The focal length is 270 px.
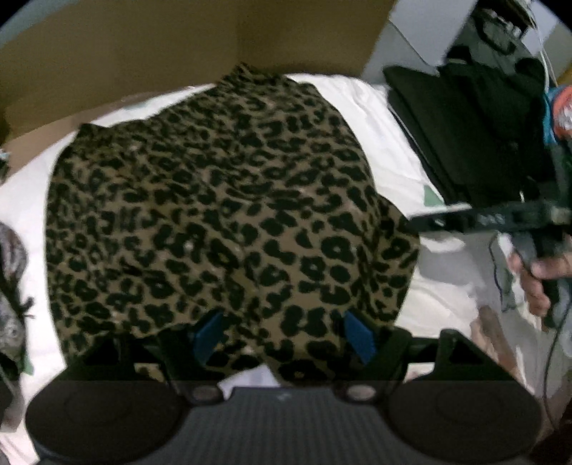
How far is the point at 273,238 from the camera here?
0.684 feet

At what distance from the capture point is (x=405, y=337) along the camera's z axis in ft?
0.295

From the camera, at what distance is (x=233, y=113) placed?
0.974 ft

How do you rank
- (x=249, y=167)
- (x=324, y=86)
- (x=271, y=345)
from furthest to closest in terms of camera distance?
(x=324, y=86) → (x=249, y=167) → (x=271, y=345)

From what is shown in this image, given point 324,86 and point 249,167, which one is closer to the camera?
point 249,167

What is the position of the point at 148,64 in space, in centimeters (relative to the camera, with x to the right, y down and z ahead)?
(-22.3, -30.6, 30.9)

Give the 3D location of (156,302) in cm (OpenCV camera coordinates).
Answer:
(-11.3, 4.7, 21.1)

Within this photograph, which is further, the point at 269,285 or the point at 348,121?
the point at 348,121

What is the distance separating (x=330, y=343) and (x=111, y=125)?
0.401 metres

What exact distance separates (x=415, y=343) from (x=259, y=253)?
0.143m

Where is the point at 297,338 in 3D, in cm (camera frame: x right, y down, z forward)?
(1.0, 6.2, 17.5)

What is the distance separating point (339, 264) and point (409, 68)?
1.471 feet

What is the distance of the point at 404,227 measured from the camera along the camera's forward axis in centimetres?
23.7

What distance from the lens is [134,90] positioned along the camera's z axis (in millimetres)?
344

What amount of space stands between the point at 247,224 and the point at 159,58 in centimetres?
34.8

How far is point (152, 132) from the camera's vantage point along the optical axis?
0.904 feet

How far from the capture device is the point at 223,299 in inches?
8.08

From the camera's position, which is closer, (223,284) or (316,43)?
(223,284)

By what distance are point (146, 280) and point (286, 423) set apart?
208mm

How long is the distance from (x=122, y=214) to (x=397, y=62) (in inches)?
20.09

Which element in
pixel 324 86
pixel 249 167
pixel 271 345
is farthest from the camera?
pixel 324 86

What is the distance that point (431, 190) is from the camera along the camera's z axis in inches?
10.90

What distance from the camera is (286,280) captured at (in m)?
0.194
